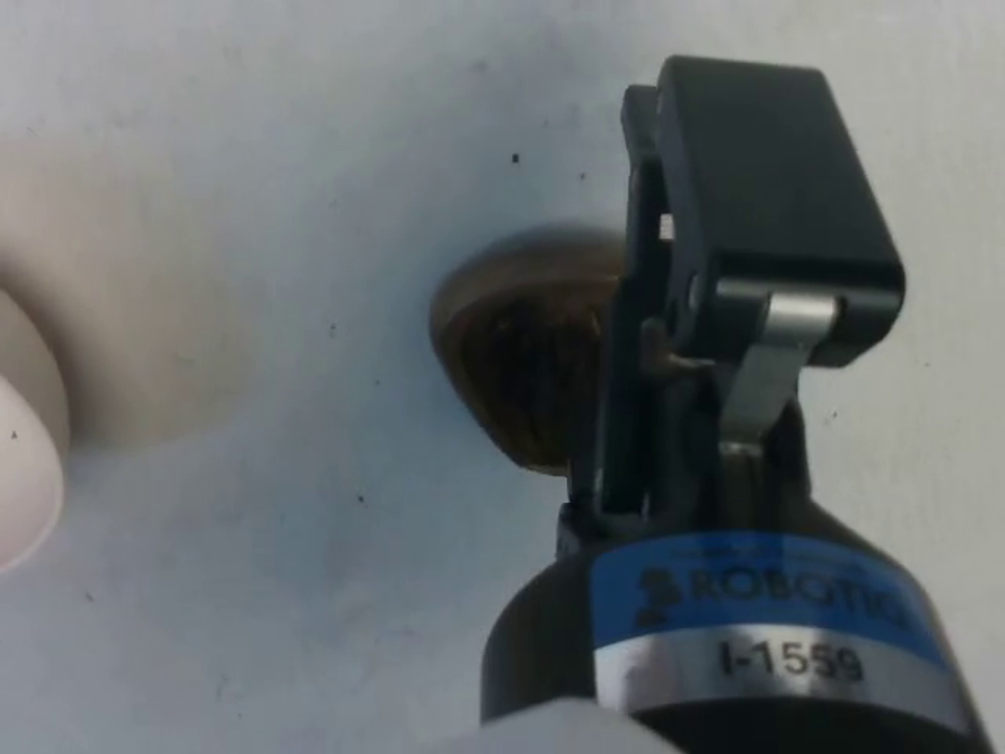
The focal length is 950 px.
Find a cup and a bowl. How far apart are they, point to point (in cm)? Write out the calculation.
Cup: pixel (518, 354), depth ≈ 30.9 cm
Bowl: pixel (29, 456), depth ≈ 31.8 cm
Difference in the image plane ≈ 16.5 cm
Depth difference = 31.8 − 30.9 = 0.9 cm
Total distance = √(difference in the image plane² + depth difference²) = √(16.5² + 0.9²) = 16.5 cm
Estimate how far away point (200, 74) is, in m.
0.25
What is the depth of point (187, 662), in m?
0.43
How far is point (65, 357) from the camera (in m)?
0.31
